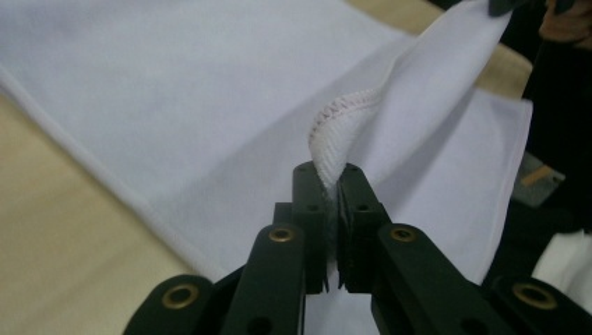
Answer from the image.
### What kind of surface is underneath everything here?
A pale yellowish-tan surface, like a tabletop

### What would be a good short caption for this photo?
Gripper holding a white cloth

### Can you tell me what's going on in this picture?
A dark gripper pinches the edge of a white cloth that is partly spread over a pale tan surface, while another dark tool at the upper right seems to hold a raised part of it.

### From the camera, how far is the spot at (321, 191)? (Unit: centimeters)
It's roughly 9.5 centimeters from the lens.

